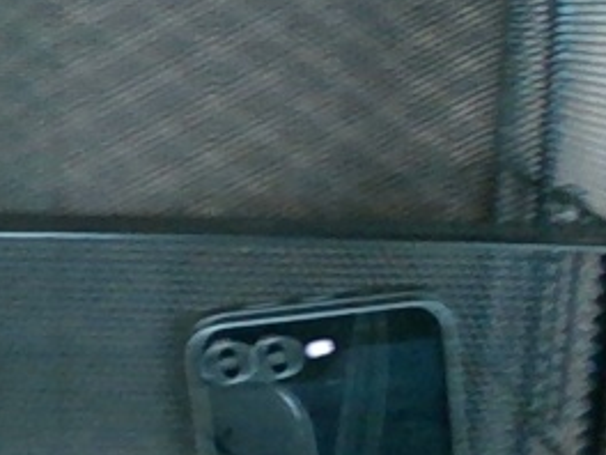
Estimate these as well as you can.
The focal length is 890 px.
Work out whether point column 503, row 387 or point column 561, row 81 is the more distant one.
point column 503, row 387
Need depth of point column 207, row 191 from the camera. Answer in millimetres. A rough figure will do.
376 mm
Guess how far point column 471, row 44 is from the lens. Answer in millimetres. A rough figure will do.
370 mm
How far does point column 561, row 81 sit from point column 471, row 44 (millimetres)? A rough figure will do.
67 mm
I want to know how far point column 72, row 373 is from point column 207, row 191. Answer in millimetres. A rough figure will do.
99 mm
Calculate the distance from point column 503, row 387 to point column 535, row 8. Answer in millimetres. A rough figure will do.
151 mm
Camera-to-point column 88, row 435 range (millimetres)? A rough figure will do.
389 mm
